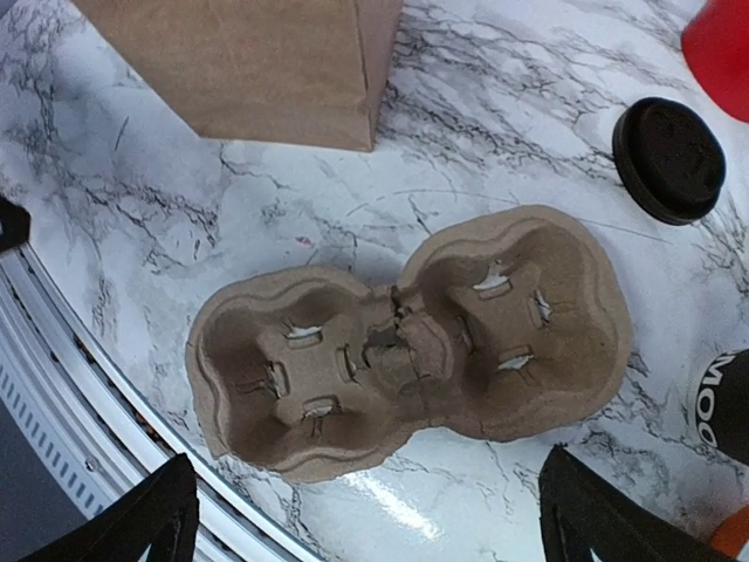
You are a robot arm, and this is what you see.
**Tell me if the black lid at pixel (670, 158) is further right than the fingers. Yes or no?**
yes

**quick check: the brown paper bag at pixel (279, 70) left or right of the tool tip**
Looks like left.

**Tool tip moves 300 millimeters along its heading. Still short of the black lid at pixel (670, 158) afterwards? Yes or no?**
no

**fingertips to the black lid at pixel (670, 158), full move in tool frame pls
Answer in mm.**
In the gripper frame, the offset from the fingertips to the black lid at pixel (670, 158) is 187 millimeters to the right, 69 millimeters up and 142 millimeters forward.

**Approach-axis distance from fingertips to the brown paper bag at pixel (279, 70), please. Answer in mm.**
The brown paper bag at pixel (279, 70) is 123 millimeters ahead.

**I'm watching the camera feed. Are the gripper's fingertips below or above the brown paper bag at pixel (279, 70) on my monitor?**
The gripper's fingertips appear below the brown paper bag at pixel (279, 70) in the photo.

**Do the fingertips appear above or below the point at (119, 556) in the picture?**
In the picture, the fingertips are above the point at (119, 556).

